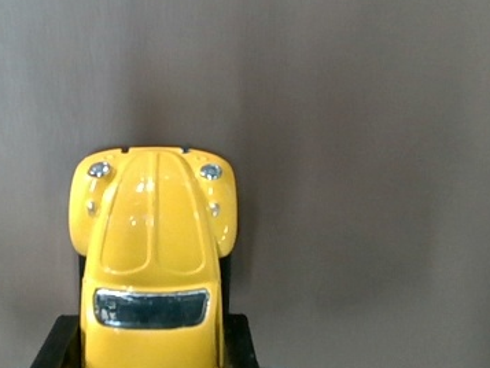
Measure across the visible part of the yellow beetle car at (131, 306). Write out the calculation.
Real size: about 3.6 cm
Endpoints: (81, 306), (221, 306)
Apparent size = 221 - 81 = 140 px
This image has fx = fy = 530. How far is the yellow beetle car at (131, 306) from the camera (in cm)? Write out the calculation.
Depth = focal length * real size / apparent size = 530 * 3.6 / 140 = 13.6 cm
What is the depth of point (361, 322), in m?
0.170
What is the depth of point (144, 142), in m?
0.159
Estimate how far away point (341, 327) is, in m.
0.170
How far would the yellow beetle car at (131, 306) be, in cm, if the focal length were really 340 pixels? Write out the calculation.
Depth = focal length * real size / apparent size = 340 * 3.6 / 140 = 8.7 cm
